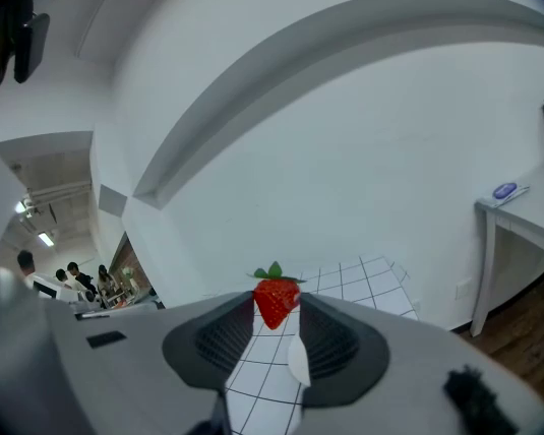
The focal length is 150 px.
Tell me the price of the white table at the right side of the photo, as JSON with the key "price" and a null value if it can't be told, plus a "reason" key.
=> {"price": null, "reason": "The photo can't show what the table cost."}
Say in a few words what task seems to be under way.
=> Picking and placing toy fruit
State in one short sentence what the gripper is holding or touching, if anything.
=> The gripper is holding a red strawberry with green leaves between its fingers.
What's the camera depth reading for the point at <149, 243>? No need to be exact.
=> 825mm
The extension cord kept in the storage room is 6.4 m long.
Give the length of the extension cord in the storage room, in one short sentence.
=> The extension cord is 6.4 m long.
What distance is the point at <163, 176> from the camera at? No need to be exact.
=> 820mm
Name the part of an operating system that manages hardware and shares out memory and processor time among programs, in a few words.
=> The kernel
Depth to the point at <222, 338>, please. No need to be exact.
=> 70mm
Find the distance between the strawberry located at <277, 302> and the camera. No need to be exact.
=> 105mm
